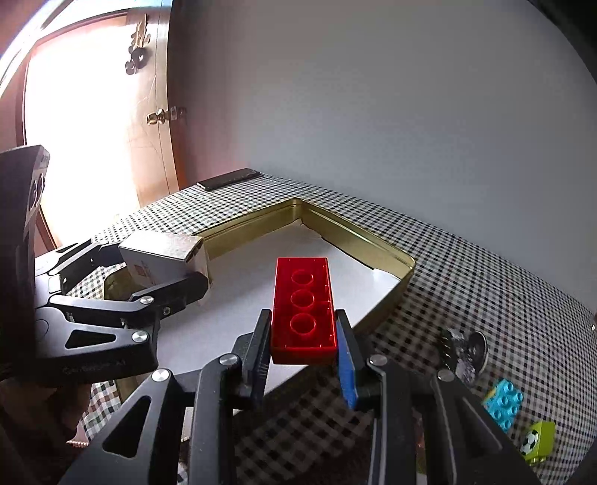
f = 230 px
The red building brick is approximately 31 mm in width.
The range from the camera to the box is 128 mm.
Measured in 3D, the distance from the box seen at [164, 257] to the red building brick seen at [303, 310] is 93 mm.
